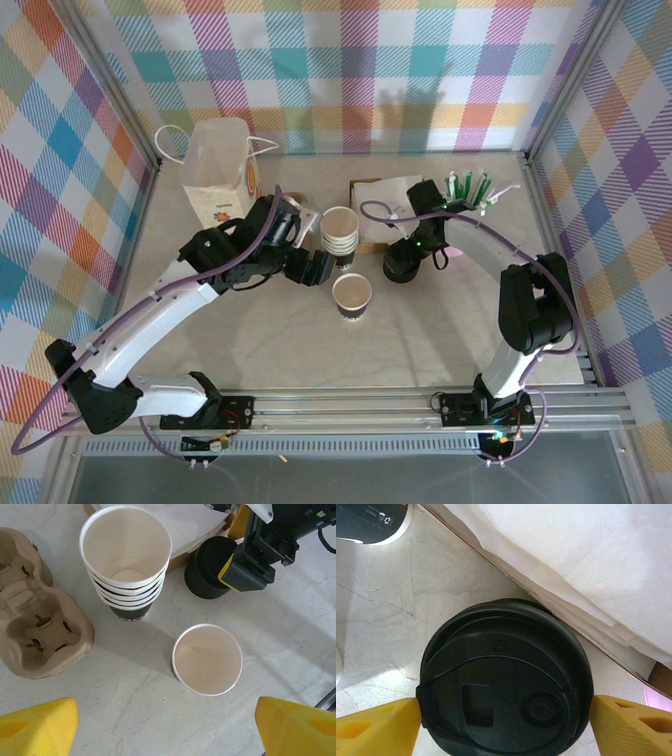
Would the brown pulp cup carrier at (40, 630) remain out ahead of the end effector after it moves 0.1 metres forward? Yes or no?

yes

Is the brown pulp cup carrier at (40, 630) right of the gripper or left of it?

left

